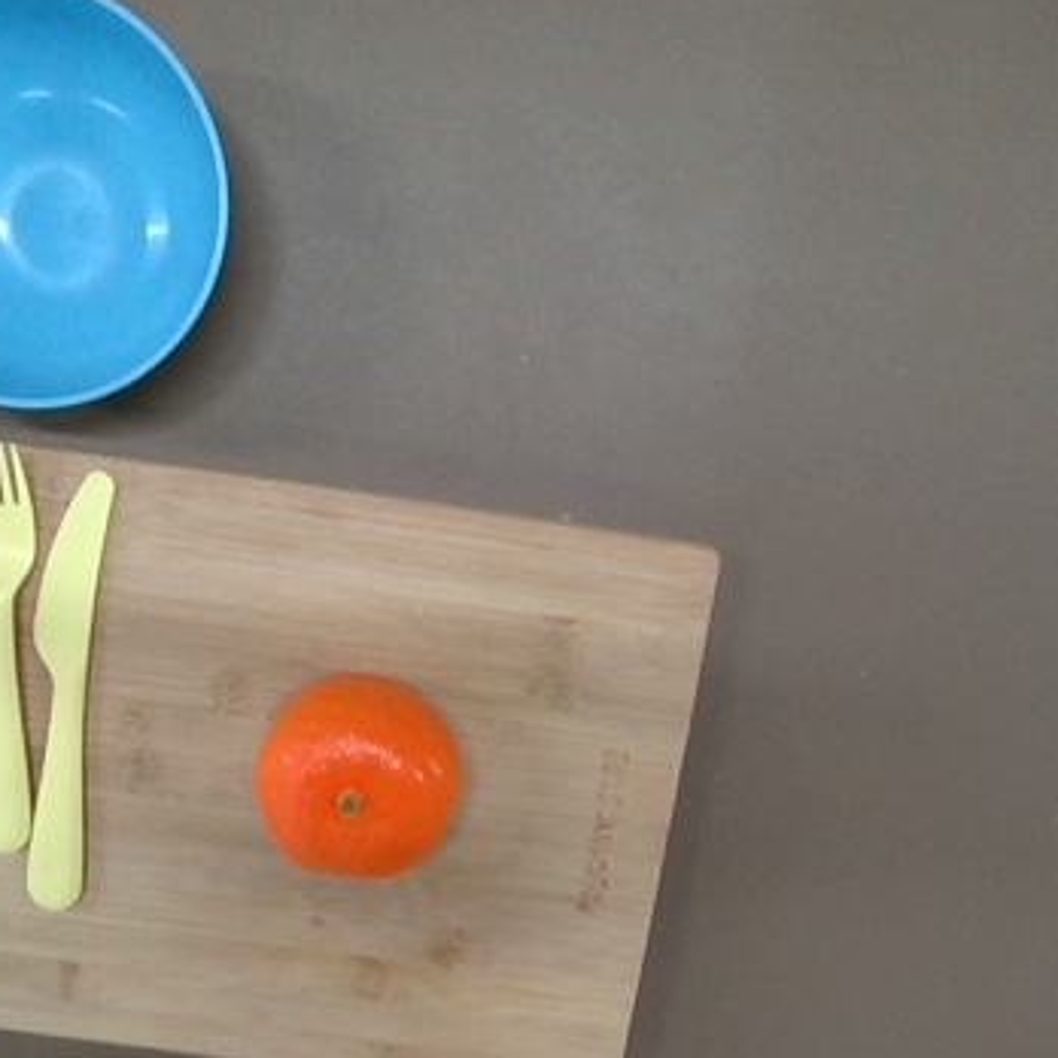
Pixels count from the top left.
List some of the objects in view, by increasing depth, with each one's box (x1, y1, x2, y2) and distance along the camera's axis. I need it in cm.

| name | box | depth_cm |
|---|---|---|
| orange tangerine | [255, 672, 465, 876] | 40.5 |
| yellow knife | [27, 471, 116, 912] | 44.5 |

